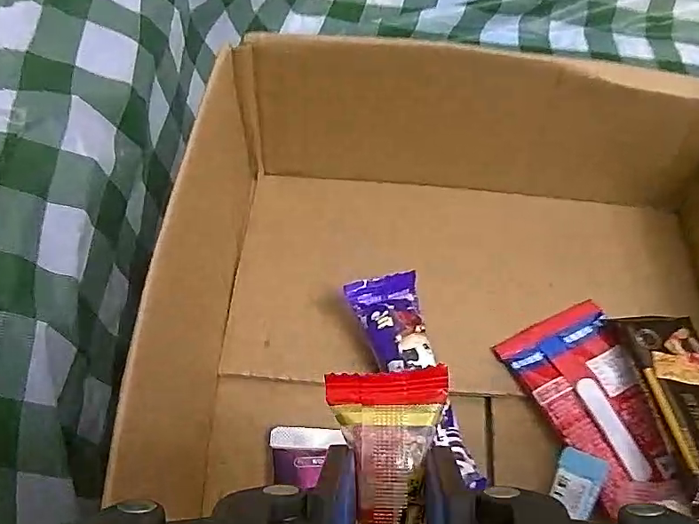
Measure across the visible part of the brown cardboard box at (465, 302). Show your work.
Actual span ~ 19.8 cm
Endpoints: (446, 46), (478, 459)
Span in the image = sqrt((478 - 446)**2 + (459 - 46)**2) = 414 px
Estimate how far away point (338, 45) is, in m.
0.30
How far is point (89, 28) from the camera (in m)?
0.29
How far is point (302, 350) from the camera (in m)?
0.32
